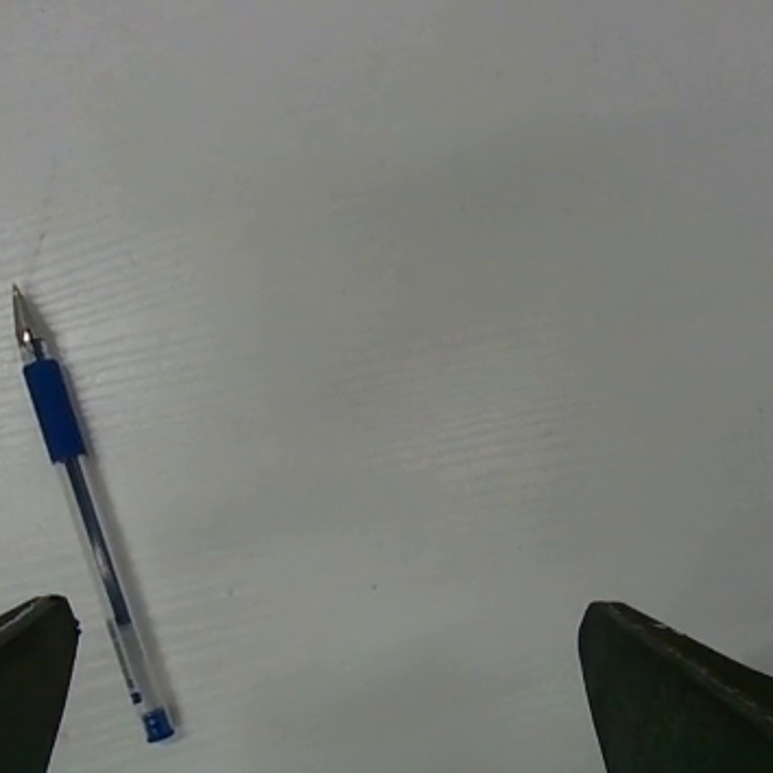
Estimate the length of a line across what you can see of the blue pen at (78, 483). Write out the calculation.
Actual size ≈ 13.5 cm
Opposite edges: (13, 287), (164, 738)
Size in the image = √((164 − 13)² + (738 − 287)²) = 476 px
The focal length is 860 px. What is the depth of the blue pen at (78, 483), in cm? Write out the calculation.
Depth = focal length × actual size ÷ size in the image = 860 × 13.5 ÷ 476 = 24.4 cm
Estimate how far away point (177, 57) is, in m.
0.254
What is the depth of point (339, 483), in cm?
24.8
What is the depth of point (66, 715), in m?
0.244
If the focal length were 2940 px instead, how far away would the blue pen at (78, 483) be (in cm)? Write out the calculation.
Depth = focal length × actual size ÷ size in the image = 2940 × 13.5 ÷ 476 = 83.4 cm
